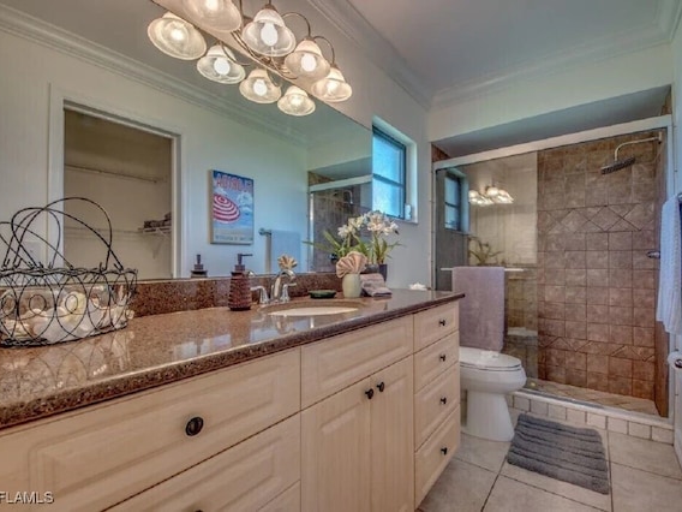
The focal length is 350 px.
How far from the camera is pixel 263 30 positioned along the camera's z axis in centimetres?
137

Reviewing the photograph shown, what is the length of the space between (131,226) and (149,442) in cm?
75

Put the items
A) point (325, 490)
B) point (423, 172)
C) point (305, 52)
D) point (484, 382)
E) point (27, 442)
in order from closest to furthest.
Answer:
point (27, 442), point (325, 490), point (305, 52), point (484, 382), point (423, 172)

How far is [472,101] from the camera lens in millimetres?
2565

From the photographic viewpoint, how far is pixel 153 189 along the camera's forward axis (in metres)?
1.15

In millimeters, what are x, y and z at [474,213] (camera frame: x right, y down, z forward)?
(1206, -383, 3061)

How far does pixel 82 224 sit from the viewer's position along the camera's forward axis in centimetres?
100

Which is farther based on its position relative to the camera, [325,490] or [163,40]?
[163,40]

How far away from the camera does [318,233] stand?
1.80 metres

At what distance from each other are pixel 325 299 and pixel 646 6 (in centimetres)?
220

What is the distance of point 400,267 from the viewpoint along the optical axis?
2.39 metres

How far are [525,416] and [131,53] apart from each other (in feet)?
8.79

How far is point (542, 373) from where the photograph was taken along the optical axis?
9.37ft

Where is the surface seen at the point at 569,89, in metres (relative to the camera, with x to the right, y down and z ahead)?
(1.48, -1.07, 2.18)

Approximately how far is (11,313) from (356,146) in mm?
1675

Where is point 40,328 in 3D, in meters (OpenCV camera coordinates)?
(-0.58, 0.14, 0.69)

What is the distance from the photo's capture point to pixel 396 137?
2.49m

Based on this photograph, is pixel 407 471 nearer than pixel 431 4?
Yes

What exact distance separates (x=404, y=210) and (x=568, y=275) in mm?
1553

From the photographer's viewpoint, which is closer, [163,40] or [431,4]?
[163,40]

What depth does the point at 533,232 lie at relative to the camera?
295 cm

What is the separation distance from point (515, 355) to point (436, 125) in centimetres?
197

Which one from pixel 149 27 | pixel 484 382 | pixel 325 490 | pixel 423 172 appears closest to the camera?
pixel 325 490
